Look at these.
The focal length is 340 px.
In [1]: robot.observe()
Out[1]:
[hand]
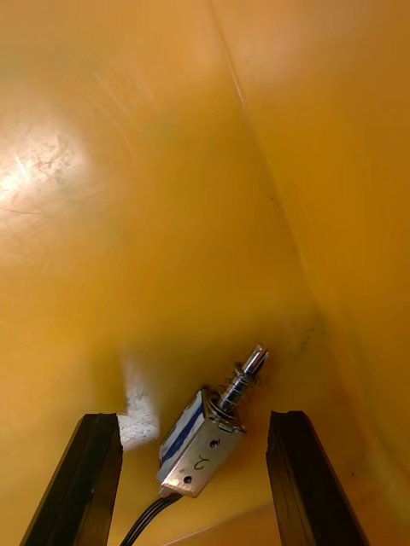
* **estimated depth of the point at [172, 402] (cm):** 11.1
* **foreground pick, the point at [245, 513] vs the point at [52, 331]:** point at [52, 331]
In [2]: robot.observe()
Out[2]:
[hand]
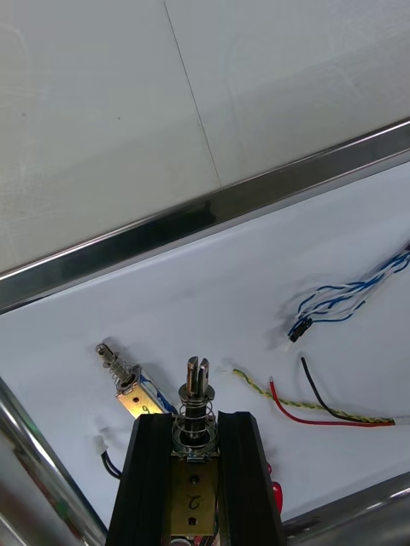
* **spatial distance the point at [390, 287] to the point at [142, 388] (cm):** 14.1
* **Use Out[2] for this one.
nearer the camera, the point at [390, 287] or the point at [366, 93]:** point at [366, 93]
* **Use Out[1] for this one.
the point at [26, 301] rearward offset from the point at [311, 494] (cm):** 2.4
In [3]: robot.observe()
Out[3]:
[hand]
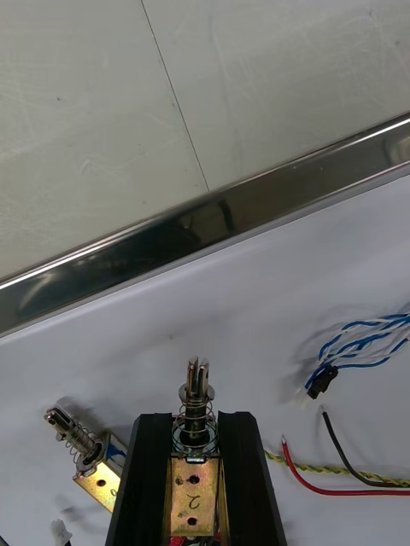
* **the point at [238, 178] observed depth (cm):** 11.0
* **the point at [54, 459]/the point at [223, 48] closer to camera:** point at [223, 48]
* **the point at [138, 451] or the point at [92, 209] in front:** point at [138, 451]
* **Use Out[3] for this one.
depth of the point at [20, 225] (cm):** 10.5
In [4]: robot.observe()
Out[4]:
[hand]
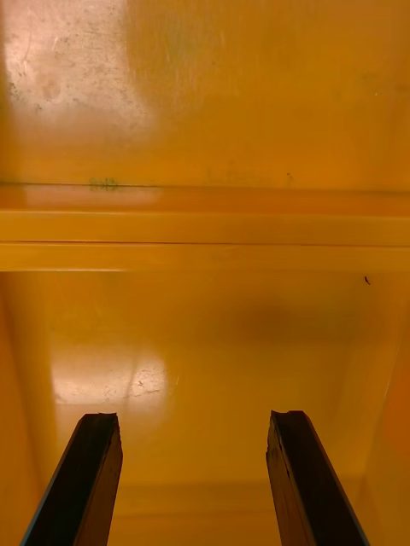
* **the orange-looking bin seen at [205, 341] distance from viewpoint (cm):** 25.6
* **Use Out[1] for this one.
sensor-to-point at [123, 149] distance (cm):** 8.6
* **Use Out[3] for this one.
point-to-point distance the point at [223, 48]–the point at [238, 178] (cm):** 3.8
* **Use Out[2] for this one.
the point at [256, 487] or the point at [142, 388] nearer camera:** point at [256, 487]
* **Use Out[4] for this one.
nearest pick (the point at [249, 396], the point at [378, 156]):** point at [378, 156]
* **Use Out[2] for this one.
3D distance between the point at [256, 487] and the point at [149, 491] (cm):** 2.4
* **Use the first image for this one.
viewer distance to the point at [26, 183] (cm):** 8.6
